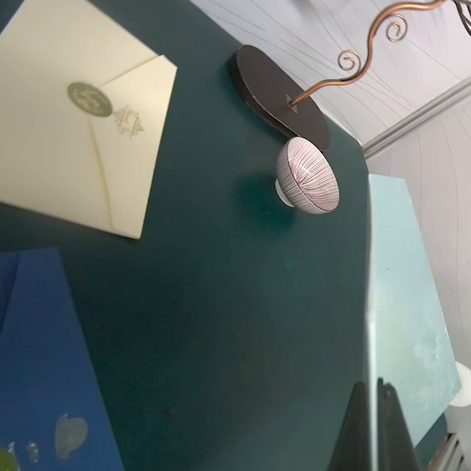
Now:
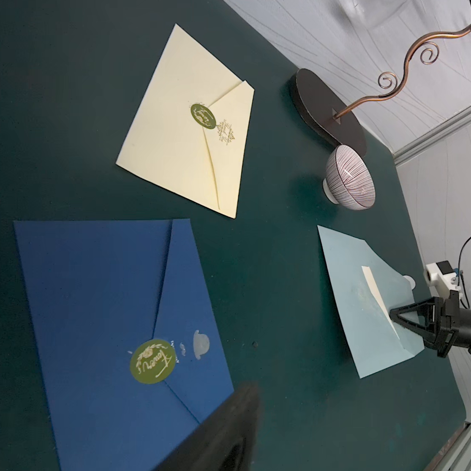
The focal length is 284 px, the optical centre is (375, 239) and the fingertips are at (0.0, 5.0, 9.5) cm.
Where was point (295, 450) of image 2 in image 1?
out of view
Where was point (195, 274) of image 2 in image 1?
[62, 329]
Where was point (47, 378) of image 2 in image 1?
out of view
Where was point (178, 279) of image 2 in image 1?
[30, 341]
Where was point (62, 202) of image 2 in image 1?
out of view
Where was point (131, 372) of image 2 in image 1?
out of view
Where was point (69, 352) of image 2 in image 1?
out of view
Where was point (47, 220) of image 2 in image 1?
out of view
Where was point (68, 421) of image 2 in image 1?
out of view
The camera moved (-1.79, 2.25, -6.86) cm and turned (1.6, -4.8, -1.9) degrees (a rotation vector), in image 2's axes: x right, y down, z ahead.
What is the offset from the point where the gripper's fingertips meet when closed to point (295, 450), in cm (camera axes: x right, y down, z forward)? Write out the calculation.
In image 1: out of view, so can't triangulate
Depth by eye ≈ 28.7 cm
Right of the camera ≈ -8.1 cm
Down from the camera ≈ 20.0 cm
From the fingertips = (right, down, depth) - fingertips = (-8.1, 20.0, 28.7) - (0.0, 5.0, 9.5) = (-8.1, 15.0, 19.2) cm
Would closing now pinch that exact spot? no
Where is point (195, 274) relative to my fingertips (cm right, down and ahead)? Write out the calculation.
In image 1: (62, 329)
Lens distortion: small
With the camera's turn undone = (62, 329) rotated by (-1.6, 4.8, 1.9) degrees = (105, 321)
Parallax in x = 105 - 195 = -90 px
Pixels from centre = 105 - 375 = -270 px
Depth = (focal length · move right - pixels from centre · move ahead) / parallax = (284 · (-1.79) - (-270) · (-6.86)) / (-90) = (-508.36 - 1852.2) / (-90) = -2360.56 / (-90) = 26.2 cm
Right of the camera ≈ -16.6 cm
Down from the camera ≈ 3.0 cm
From the fingertips = (right, down, depth) - fingertips = (-16.6, 3.0, 26.2) - (0.0, 5.0, 9.5) = (-16.6, -2.0, 16.7) cm
Would closing now pinch that exact spot? no
